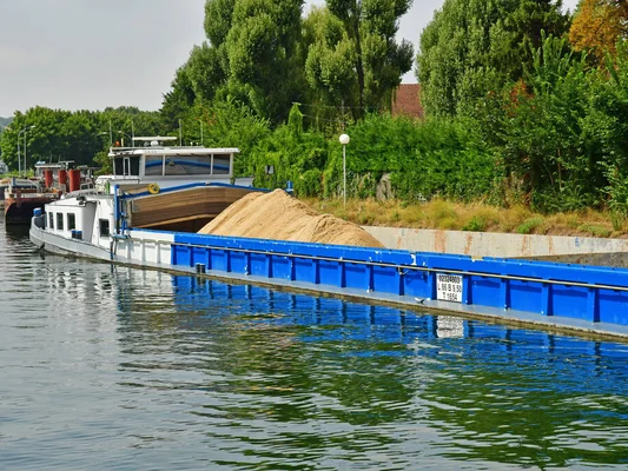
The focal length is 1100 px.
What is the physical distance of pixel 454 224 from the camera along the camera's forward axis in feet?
116

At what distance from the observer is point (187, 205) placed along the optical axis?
127 ft

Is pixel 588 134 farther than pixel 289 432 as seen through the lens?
Yes

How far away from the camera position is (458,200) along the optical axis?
40376 mm

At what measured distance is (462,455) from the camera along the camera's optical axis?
13065 millimetres

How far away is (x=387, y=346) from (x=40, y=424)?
7.59 m

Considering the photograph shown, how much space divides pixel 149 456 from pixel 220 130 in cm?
5665

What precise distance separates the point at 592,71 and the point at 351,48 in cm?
3198

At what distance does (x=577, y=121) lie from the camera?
3327cm

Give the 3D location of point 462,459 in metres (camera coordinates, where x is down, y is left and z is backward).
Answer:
(2.62, -1.74, -12.87)

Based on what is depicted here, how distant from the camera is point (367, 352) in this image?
20.0 metres

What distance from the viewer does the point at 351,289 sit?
2715 centimetres

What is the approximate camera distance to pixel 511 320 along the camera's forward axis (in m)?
22.3

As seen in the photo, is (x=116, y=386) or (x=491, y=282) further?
(x=491, y=282)

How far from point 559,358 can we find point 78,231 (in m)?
27.1

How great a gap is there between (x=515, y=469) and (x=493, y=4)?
4813 cm

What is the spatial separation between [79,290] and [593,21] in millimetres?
24074

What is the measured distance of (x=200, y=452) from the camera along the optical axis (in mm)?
13383

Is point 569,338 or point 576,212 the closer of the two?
point 569,338

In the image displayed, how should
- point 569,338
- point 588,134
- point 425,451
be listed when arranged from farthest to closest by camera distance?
point 588,134, point 569,338, point 425,451

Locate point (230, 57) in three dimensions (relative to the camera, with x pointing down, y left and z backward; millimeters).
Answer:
(-12307, 5768, -75780)

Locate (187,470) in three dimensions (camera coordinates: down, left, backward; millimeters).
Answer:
(2704, 1450, -12640)

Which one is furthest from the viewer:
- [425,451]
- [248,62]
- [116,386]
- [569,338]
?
[248,62]
